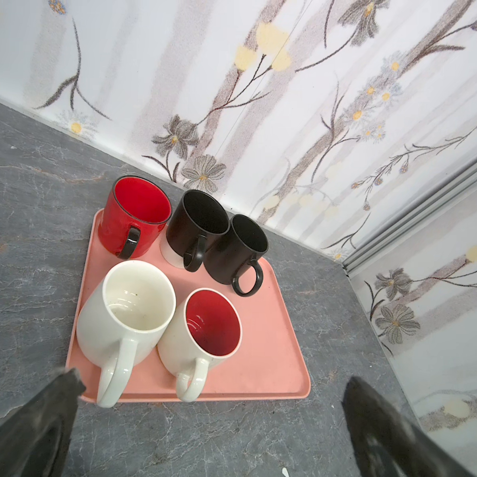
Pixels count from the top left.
From the end effector fingertips to the red mug near <139, 207> it is 0.354 metres.
Seen from the wrist camera, the pink tray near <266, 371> is offset from the fingertips by 0.093 metres right.
Looking down the gripper's axis, the fingertips are behind the pink tray by 0.226 metres.
With respect to the fingers, the all-black mug near <234, 254> is located on the right.
